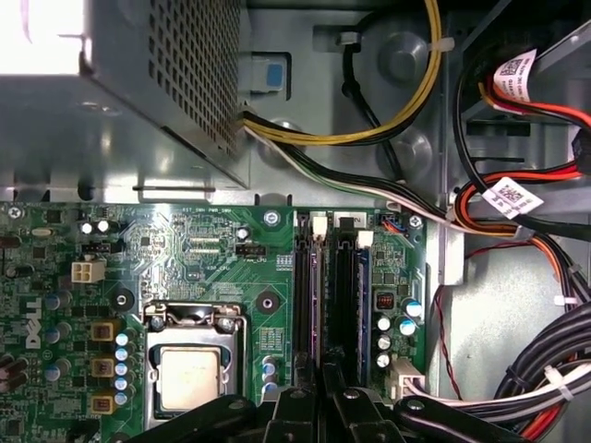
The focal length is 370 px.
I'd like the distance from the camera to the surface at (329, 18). 19.6 centimetres.
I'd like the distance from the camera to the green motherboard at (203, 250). 18.7 centimetres.
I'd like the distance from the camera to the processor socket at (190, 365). 18.0 centimetres.
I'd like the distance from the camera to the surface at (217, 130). 12.1 centimetres.
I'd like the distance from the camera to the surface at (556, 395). 12.9 centimetres.
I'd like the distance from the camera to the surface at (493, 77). 13.7 centimetres.
